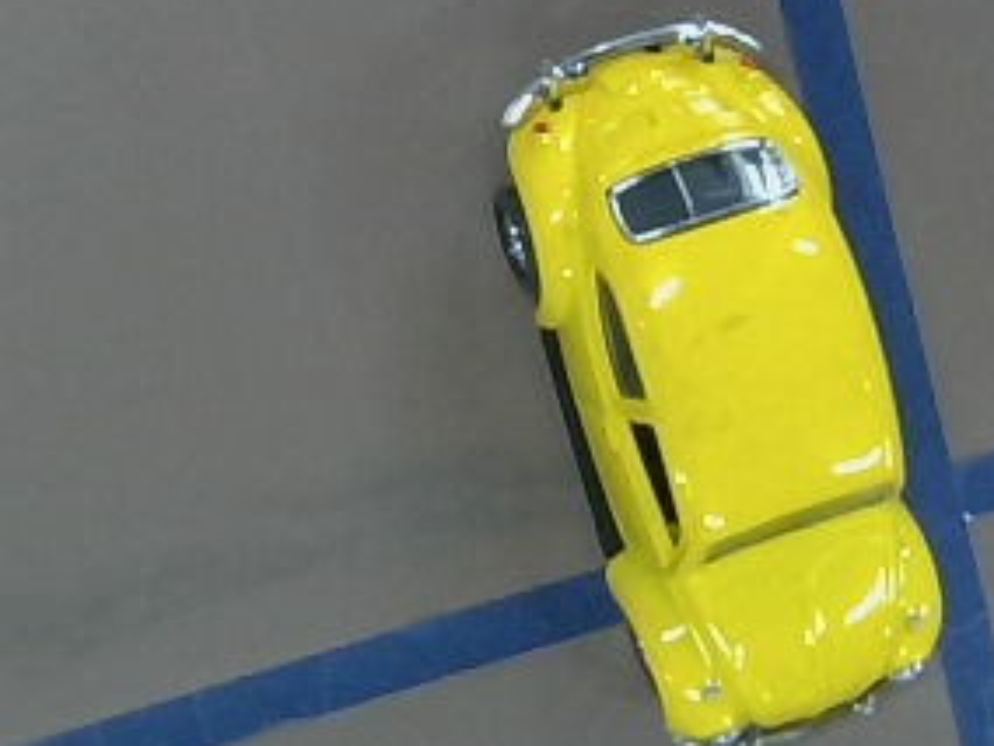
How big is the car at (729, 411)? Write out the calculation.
Real size ≈ 11.1 cm
Endpoints: (611, 39), (827, 717)
Size in pixels = √((827 − 611)² + (717 − 39)²) = 712 px
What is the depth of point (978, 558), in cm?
27.3
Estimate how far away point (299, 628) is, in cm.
25.9
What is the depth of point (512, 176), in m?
0.244
